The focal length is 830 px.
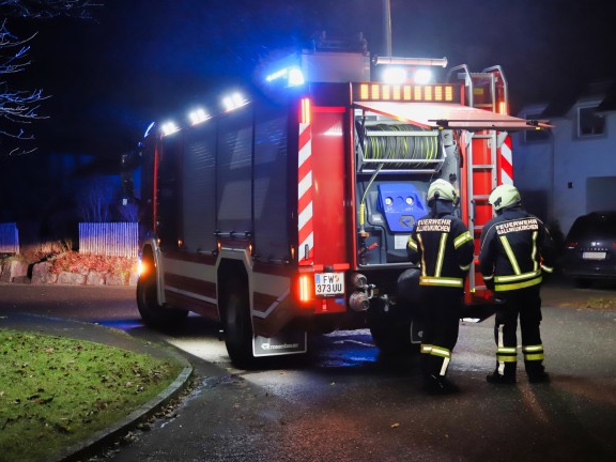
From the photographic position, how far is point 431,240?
745cm

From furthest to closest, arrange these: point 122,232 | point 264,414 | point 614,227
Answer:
point 122,232 > point 614,227 > point 264,414

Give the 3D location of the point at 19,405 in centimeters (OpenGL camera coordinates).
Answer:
(-237, -144, -686)

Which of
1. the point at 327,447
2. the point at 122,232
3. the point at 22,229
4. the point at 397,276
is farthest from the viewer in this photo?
the point at 22,229

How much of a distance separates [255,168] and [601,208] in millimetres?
24321

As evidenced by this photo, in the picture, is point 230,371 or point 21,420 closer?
point 21,420

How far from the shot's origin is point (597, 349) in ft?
31.1

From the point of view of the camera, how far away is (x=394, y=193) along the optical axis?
27.8 feet

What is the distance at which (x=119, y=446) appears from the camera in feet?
20.0

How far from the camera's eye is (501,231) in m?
7.50

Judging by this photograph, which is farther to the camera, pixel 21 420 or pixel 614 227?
pixel 614 227

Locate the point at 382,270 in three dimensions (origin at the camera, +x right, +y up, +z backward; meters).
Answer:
(0.73, -0.38, -8.19)

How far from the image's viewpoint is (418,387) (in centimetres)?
767

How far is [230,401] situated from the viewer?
7.44 meters

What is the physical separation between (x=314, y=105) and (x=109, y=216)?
65.7 feet

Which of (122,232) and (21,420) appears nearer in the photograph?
(21,420)

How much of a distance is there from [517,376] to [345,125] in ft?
9.59

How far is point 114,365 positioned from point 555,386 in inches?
173

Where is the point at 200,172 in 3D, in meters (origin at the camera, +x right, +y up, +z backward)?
(-1.34, 0.73, -10.38)

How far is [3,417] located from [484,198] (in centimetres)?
505

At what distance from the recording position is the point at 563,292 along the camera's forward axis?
17009mm

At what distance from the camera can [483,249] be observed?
7.61 meters

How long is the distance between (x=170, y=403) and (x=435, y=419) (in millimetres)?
2432
